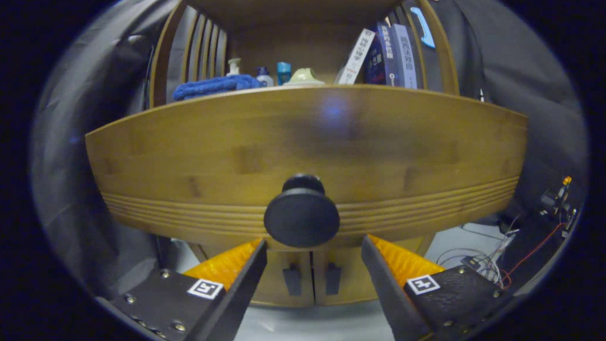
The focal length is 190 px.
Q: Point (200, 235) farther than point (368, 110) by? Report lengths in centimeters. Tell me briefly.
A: by 3.6 cm
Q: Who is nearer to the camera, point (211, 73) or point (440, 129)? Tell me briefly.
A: Point (440, 129) is closer to the camera.
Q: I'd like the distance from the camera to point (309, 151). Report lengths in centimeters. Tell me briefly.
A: Somewhere near 11.6 cm.
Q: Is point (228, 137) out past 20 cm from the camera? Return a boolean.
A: false
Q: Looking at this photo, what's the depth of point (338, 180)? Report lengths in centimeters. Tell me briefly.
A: About 12.2 cm.
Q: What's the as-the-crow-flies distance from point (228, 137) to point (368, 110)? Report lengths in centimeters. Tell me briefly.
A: The distance is about 8.8 cm.
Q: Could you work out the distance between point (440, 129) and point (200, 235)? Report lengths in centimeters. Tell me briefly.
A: approx 21.4 cm
